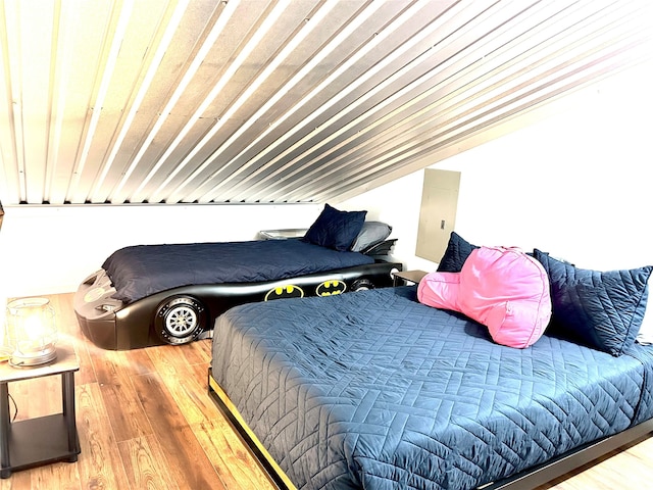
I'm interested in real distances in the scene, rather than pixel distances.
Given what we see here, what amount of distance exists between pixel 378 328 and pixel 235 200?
2747 mm

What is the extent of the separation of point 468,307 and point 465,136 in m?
1.35

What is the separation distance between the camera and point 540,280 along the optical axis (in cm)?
268

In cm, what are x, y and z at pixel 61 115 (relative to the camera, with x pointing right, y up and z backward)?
(-137, 67, -273)

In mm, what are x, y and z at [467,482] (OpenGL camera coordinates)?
(500, -840, -1867)

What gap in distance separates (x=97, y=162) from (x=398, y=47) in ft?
7.22

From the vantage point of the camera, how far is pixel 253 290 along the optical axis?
3.73m

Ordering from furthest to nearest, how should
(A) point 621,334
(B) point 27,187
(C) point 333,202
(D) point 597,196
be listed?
(C) point 333,202 → (B) point 27,187 → (D) point 597,196 → (A) point 621,334

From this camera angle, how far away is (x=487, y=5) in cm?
209

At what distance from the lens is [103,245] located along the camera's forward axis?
4590 mm

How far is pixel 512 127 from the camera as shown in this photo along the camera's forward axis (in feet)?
11.1

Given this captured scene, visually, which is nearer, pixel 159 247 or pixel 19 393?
pixel 19 393

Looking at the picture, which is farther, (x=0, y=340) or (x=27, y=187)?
(x=27, y=187)

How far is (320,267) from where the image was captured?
4078 millimetres

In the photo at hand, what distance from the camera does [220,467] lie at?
7.58 feet

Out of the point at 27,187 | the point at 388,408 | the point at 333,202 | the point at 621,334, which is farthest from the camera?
the point at 333,202

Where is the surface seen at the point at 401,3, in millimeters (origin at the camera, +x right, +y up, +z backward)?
(291, 936, -2045)

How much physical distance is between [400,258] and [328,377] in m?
2.56

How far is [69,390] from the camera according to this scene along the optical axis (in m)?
2.23

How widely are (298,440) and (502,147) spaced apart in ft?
7.95

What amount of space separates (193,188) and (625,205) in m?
3.21

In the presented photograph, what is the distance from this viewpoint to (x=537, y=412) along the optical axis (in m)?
2.04

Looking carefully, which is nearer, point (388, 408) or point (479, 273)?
point (388, 408)
